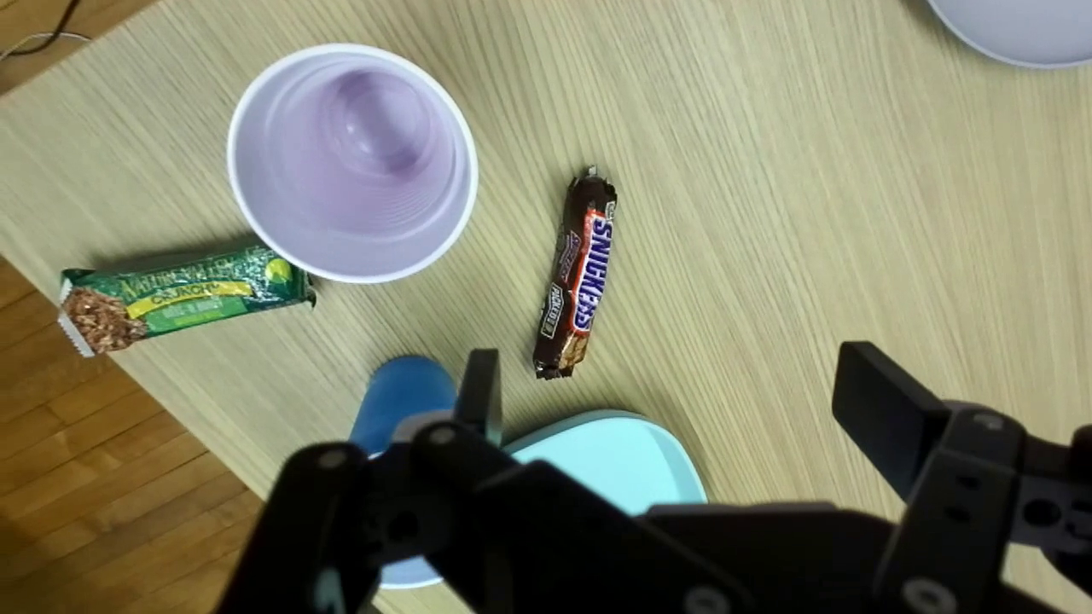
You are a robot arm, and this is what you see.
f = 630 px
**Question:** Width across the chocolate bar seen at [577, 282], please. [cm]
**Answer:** 3.2 cm

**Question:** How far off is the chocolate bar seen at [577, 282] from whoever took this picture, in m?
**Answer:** 0.374 m

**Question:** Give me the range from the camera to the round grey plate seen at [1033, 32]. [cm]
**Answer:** 37.6 cm

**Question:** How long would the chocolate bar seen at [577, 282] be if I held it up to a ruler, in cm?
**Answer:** 12.9 cm

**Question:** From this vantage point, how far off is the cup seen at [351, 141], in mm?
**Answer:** 340 mm

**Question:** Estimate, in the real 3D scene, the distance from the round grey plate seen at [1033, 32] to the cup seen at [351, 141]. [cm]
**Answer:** 40.7 cm

